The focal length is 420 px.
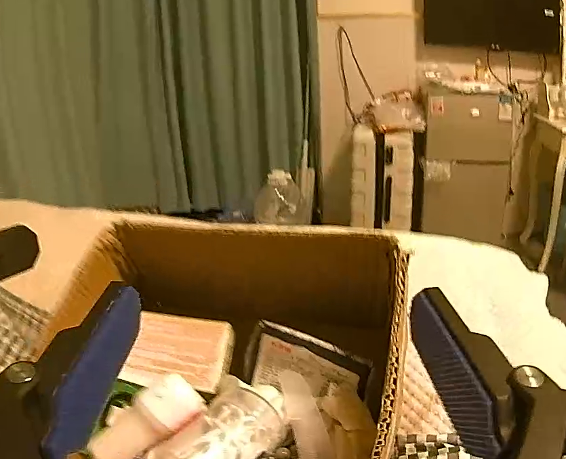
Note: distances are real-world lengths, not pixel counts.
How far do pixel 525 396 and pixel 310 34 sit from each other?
81.69 inches

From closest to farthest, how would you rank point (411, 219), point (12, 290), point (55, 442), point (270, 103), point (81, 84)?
point (55, 442) → point (12, 290) → point (81, 84) → point (411, 219) → point (270, 103)

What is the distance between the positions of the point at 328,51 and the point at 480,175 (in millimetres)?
958

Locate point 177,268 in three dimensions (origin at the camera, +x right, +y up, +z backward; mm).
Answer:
(-99, -38, -389)

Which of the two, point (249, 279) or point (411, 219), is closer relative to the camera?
point (249, 279)

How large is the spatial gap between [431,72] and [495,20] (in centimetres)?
41.8

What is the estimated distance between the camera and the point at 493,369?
0.277 feet

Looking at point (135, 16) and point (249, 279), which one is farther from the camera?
point (135, 16)

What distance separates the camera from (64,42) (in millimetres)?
1395

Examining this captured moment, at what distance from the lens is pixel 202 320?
0.420 m

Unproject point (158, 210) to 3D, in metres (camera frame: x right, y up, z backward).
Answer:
(-0.727, 0.099, -2.364)

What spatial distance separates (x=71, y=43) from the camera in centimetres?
143.7

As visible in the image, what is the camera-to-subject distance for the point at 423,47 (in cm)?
178.0

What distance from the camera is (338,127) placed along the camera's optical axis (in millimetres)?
2080

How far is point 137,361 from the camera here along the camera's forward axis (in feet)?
1.157

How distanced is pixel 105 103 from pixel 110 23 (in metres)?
0.393

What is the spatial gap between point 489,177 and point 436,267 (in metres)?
1.312

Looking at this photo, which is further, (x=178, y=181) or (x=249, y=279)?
(x=178, y=181)

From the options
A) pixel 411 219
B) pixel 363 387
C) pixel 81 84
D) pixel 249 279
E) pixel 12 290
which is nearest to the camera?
pixel 363 387

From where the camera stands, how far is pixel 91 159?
1.688 meters

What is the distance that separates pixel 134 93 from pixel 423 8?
1.501 metres

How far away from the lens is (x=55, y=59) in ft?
4.460

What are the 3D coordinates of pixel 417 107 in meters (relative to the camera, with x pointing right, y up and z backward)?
(0.588, 0.520, -1.696)
